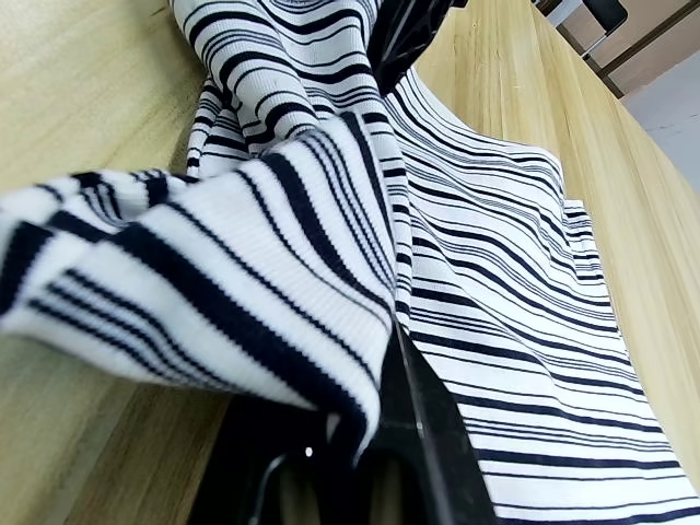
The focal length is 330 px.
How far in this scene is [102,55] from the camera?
115mm

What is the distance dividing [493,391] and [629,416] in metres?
0.113

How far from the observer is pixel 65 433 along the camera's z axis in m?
0.075

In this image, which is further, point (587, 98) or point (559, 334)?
point (587, 98)

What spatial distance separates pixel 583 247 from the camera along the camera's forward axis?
0.240 meters

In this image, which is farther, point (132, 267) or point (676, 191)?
point (676, 191)

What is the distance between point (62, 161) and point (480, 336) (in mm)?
154

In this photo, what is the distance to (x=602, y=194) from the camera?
0.324 meters

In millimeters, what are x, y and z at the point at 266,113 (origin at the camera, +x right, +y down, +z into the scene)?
(-28, -56, 111)

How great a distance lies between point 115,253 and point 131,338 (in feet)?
0.052

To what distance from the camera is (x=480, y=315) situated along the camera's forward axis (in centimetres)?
14.1

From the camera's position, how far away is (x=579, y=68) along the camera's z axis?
0.498 m

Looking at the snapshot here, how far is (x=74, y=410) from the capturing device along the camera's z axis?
78 mm

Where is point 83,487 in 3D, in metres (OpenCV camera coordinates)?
(-0.059, 0.046, 0.073)

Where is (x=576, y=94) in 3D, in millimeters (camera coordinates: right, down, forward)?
(293, -242, 426)

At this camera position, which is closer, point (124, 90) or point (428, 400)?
point (428, 400)

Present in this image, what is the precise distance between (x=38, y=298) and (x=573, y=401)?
0.198 metres

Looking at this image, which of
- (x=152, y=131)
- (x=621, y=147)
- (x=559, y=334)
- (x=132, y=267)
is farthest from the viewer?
(x=621, y=147)

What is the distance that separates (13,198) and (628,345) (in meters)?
0.303

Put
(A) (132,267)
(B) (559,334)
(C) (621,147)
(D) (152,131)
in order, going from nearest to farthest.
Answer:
(A) (132,267) < (D) (152,131) < (B) (559,334) < (C) (621,147)

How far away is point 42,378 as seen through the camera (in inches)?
3.02

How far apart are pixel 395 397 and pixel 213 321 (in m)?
0.035

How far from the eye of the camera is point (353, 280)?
0.213 feet
